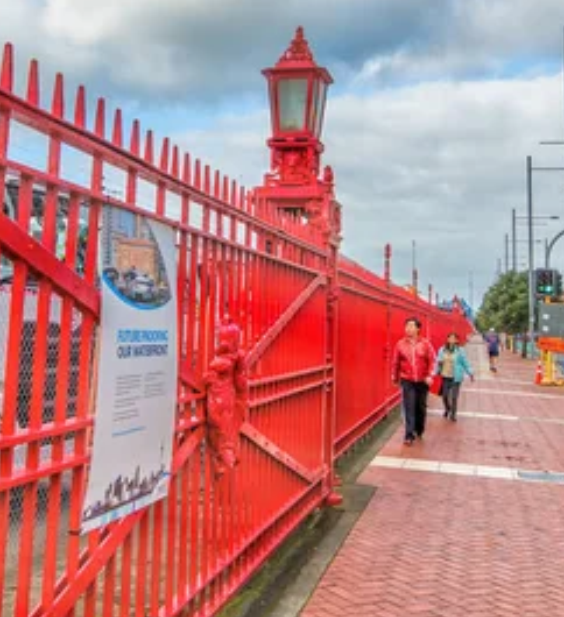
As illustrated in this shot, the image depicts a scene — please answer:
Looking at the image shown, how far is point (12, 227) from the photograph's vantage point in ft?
7.50

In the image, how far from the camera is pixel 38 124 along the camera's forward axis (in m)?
2.47

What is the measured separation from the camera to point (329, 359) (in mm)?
7711

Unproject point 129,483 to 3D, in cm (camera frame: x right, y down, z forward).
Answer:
(-56, 62, 324)

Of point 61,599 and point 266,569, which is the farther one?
point 266,569

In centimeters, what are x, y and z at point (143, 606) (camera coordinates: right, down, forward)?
(-57, 118, 368)

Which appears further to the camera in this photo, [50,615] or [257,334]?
[257,334]

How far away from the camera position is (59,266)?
257 centimetres

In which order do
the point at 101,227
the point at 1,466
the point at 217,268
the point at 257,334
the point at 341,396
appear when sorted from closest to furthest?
the point at 1,466, the point at 101,227, the point at 217,268, the point at 257,334, the point at 341,396

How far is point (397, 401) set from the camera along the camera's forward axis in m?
17.4

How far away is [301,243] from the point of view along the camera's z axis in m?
6.38

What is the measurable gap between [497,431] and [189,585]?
399 inches

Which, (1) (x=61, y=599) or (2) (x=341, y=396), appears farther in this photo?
(2) (x=341, y=396)

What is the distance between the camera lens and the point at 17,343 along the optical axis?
2420mm

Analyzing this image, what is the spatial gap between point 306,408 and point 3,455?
460 cm

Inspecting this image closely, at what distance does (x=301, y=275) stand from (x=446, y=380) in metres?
8.62

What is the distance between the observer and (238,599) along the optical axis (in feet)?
17.0

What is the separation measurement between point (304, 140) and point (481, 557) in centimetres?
330

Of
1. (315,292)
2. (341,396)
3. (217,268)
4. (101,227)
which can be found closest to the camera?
(101,227)

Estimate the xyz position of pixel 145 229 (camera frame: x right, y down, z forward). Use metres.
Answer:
(-0.51, -0.30, 3.24)

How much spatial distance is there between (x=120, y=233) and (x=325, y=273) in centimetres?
443

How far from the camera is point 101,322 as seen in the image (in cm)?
286

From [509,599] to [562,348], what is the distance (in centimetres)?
2128
